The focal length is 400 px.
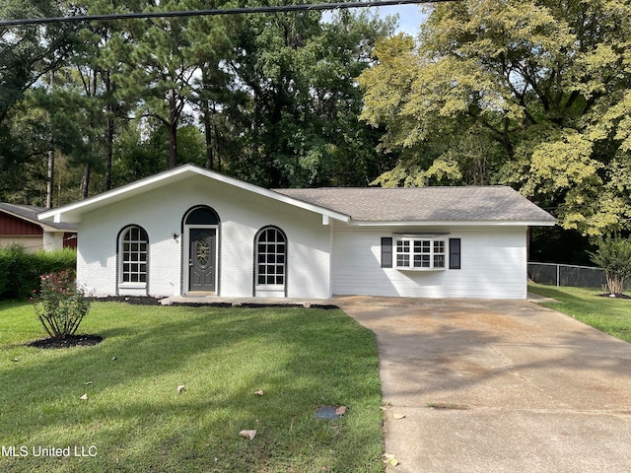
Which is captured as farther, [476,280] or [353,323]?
[476,280]

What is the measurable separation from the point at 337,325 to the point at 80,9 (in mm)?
28398

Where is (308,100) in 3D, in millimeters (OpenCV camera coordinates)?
(-440, -8119, 24016)

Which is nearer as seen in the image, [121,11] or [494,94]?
[494,94]

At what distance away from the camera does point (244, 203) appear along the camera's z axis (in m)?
11.1

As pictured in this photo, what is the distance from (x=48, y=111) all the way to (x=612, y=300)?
1024 inches

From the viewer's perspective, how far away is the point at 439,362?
543cm

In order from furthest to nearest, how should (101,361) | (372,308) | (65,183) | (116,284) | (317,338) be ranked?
(65,183) → (116,284) → (372,308) → (317,338) → (101,361)

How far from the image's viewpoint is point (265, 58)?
22.3 m

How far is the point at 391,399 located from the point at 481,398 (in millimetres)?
934

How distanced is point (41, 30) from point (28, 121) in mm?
5639

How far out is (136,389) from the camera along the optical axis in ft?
13.7

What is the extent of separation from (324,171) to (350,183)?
459 centimetres

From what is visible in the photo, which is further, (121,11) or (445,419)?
(121,11)

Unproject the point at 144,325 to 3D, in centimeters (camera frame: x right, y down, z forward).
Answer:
(-317, 165, 748)

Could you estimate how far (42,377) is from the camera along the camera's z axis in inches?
180

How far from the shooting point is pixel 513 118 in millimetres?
18641

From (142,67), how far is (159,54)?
1316mm

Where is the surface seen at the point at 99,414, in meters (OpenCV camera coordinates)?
(-1.93, 1.59, 3.60)

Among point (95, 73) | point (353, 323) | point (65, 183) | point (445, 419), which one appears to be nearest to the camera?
point (445, 419)

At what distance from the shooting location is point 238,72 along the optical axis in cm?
2384

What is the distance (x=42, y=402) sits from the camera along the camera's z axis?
3865 mm

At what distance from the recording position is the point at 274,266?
11.3 meters
